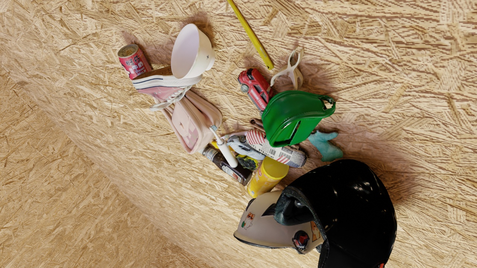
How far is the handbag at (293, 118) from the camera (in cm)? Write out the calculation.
Opposite edges: (262, 113), (332, 113)
Physical size parallel to the image plane ≈ 13.9 cm
Size in the image = 332 - 262 = 70 px
Focal length ≈ 340 px
Depth = focal length × physical size / size in the image = 340 × 13.9 / 70 = 67.5 cm
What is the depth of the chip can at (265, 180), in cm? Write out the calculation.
Opposite edges: (279, 162), (252, 197)
Physical size parallel to the image plane ≈ 12.8 cm
Size in the image = √((279 - 252)² + (197 - 162)²) = 44 px
Depth = focal length × physical size / size in the image = 340 × 12.8 / 44 = 98.9 cm
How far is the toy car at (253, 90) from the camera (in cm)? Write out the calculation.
Opposite edges: (241, 72), (267, 103)
Physical size parallel to the image plane ≈ 8.7 cm
Size in the image = √((267 - 241)² + (103 - 72)²) = 40 px
Depth = focal length × physical size / size in the image = 340 × 8.7 / 40 = 73.9 cm
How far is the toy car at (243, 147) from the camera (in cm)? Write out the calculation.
Opposite edges: (230, 135), (260, 160)
Physical size parallel to the image plane ≈ 10.9 cm
Size in the image = √((260 - 230)² + (160 - 135)²) = 39 px
Depth = focal length × physical size / size in the image = 340 × 10.9 / 39 = 95.0 cm
